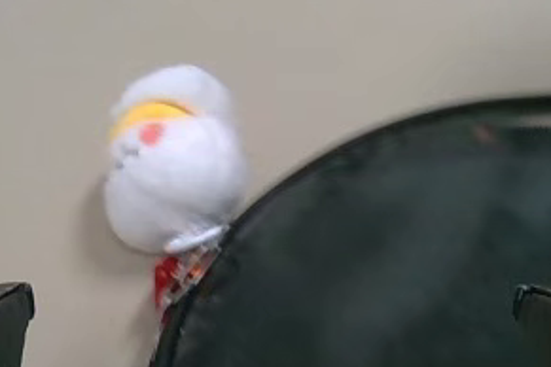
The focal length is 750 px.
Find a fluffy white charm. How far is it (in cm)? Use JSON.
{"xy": [175, 180], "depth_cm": 23.0}
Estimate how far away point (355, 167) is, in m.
0.247
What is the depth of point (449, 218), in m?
0.226
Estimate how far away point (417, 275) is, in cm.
21.6
